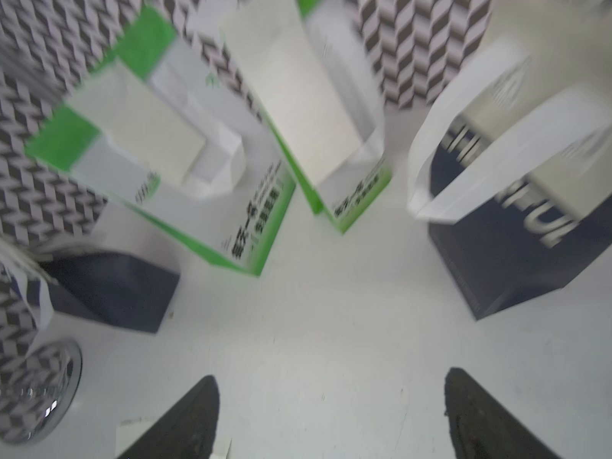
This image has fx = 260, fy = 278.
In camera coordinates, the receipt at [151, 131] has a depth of 30.2 centimeters.
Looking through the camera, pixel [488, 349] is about 26.3 centimeters away.
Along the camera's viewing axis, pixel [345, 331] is 32.0 centimeters out.
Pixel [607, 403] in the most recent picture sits 21.4 centimeters from the camera.
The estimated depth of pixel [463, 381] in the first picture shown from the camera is 7.9 centimeters.
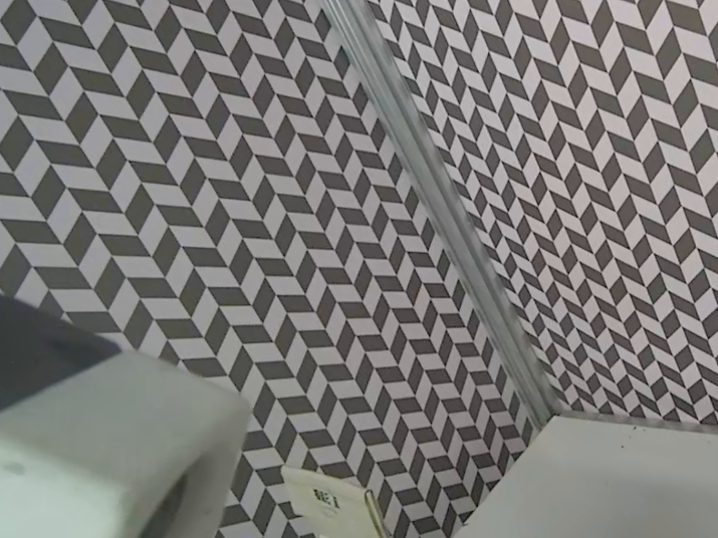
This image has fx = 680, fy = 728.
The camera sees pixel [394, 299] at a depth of 76.9 centimeters.
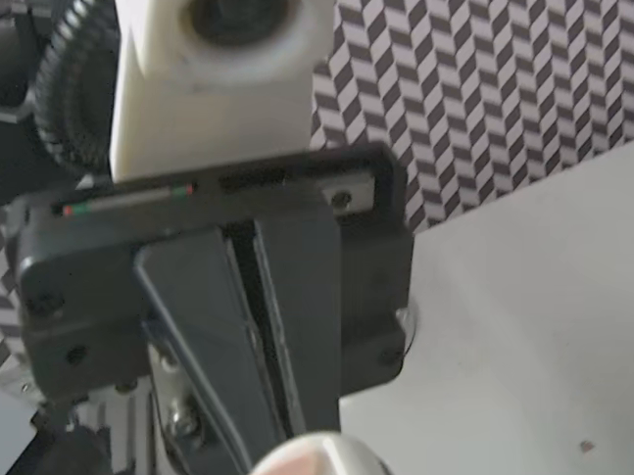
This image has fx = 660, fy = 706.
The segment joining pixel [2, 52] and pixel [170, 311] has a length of 14.2 centimeters.
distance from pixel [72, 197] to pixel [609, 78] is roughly 77.6 centimeters
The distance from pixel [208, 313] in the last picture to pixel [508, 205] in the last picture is 66.6 centimeters.
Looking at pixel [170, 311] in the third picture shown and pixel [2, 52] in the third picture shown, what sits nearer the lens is pixel [170, 311] in the third picture shown.
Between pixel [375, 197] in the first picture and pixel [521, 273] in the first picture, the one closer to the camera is pixel [521, 273] in the first picture.
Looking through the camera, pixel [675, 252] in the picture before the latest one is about 55.2 centimeters away.
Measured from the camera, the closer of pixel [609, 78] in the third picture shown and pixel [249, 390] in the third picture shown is pixel [249, 390] in the third picture shown.
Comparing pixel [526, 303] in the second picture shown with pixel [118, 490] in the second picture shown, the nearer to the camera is pixel [118, 490] in the second picture shown.
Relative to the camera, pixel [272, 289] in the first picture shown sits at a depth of 38.3 centimeters.
